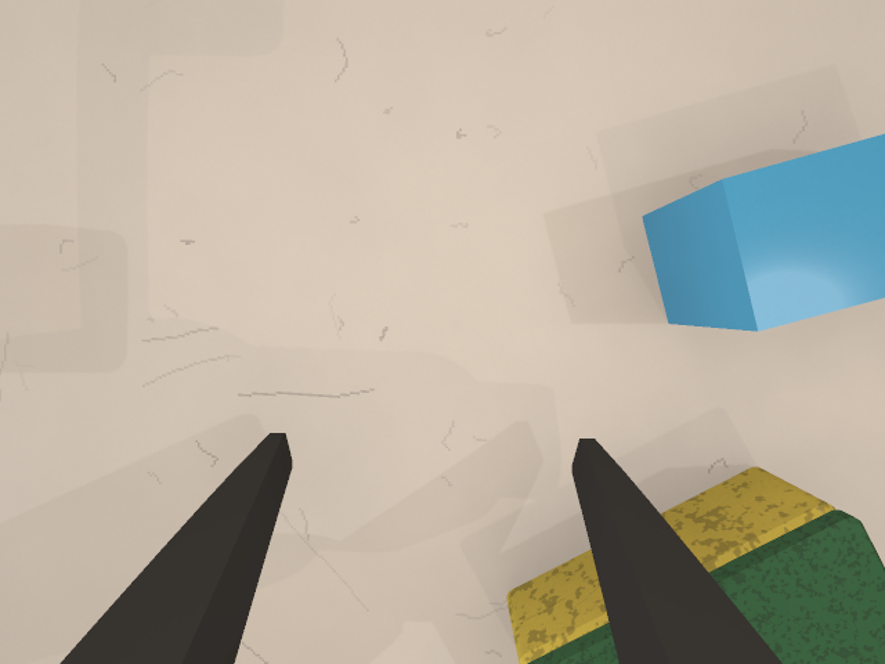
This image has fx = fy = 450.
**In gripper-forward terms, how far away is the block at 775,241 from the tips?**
It's 0.6 cm.

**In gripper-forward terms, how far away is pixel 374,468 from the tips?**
It's 0.8 cm.

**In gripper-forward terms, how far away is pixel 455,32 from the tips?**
It's 7.4 cm.

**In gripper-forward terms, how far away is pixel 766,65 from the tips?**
It's 6.8 cm.

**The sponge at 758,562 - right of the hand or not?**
yes

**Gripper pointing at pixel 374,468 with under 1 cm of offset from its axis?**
no

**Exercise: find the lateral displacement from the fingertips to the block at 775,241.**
7.2 cm right or so.

